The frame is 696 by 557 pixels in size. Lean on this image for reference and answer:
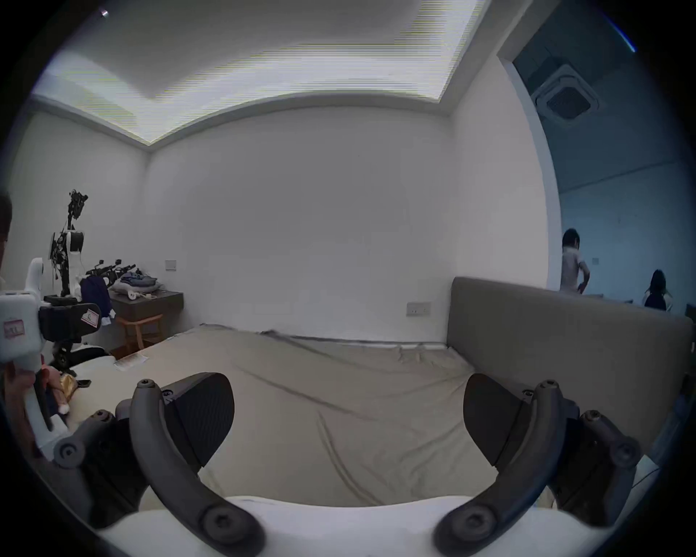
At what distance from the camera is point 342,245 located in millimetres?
1396

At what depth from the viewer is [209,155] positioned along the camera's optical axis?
1.368 metres

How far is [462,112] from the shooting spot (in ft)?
3.404

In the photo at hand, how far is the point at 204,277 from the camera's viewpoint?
4.789ft

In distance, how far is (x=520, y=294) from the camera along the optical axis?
648 mm

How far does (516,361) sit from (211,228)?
2118 millimetres

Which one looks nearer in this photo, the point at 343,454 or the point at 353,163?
the point at 343,454

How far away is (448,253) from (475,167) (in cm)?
63.3

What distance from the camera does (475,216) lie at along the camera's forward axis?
3.652 feet

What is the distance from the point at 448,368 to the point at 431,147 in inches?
60.48

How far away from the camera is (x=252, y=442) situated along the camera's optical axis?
0.460 m

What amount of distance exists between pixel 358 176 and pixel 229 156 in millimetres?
1122

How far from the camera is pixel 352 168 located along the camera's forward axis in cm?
134.3

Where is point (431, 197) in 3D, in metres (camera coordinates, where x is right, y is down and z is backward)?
(0.602, -0.585, -1.336)

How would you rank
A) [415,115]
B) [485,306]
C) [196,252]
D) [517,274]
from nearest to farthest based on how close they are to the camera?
[517,274] < [485,306] < [415,115] < [196,252]

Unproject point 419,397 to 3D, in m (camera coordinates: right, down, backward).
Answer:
(0.304, 0.504, -0.750)

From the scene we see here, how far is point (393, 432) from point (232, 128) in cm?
234.7

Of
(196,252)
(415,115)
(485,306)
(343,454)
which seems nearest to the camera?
(343,454)

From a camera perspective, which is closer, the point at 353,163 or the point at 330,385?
the point at 330,385

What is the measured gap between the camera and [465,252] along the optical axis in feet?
4.128

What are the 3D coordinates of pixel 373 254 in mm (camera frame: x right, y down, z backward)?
(174, -166, -1392)

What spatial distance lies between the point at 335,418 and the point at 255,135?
198.4cm

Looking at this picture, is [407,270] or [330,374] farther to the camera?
[407,270]
